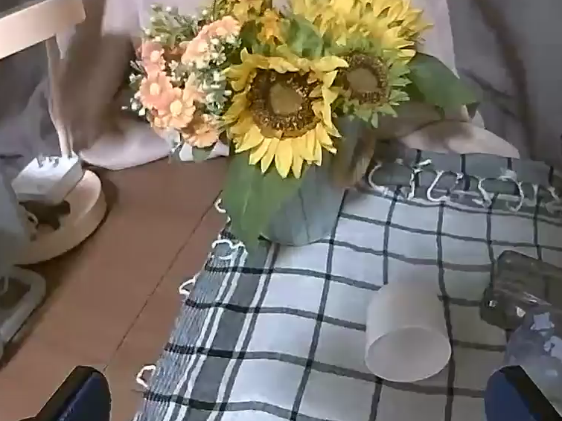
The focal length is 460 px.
[request] With columns numbered from the right edge, is the column shift that would bring the white cup located at (409, 332) to the centre negative or positive?
[reply] Positive
[request] After trading the spots of the white cup located at (409, 332) and the sunflower vase located at (295, 152), which way would the white cup located at (409, 332) have moved in the picture, right or left?
[reply] Left
